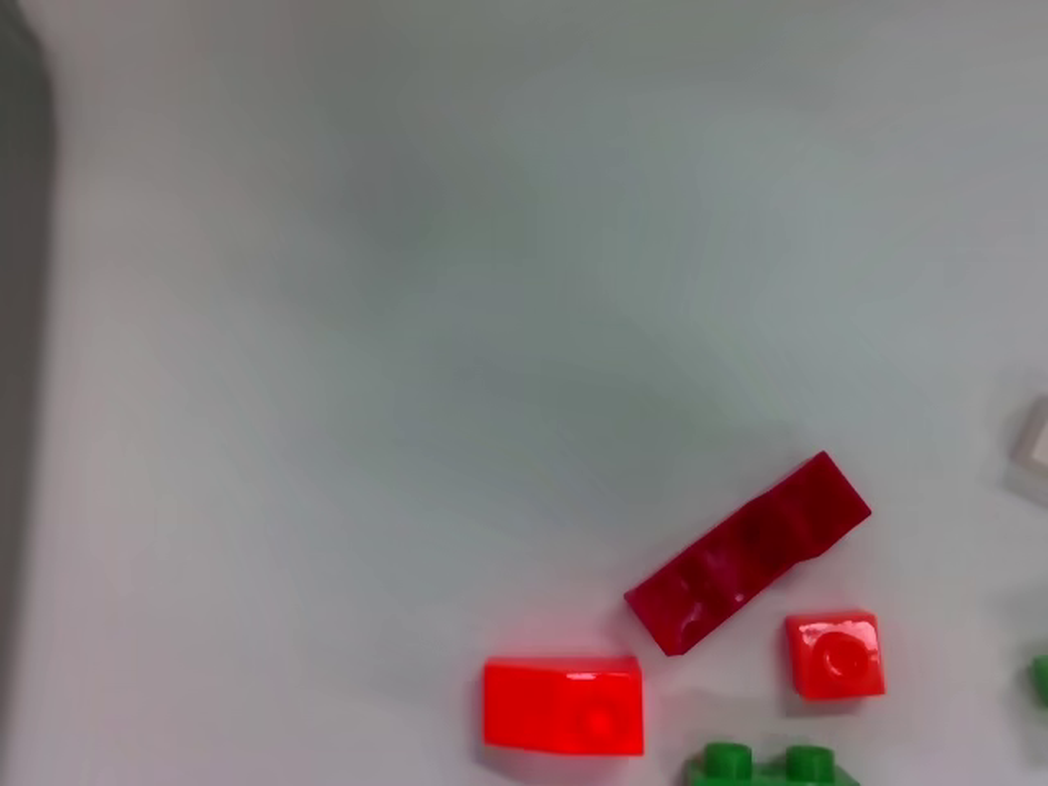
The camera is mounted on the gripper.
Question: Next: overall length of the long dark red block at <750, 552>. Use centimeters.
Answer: about 5.0 cm

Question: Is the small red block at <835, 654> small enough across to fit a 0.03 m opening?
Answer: yes

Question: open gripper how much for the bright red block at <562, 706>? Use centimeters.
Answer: about 1.9 cm

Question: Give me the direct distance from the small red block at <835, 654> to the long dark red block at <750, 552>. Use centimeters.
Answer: about 2.5 cm

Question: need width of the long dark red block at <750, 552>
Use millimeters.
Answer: about 15 mm

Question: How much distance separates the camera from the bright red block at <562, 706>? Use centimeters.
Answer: about 19.1 cm

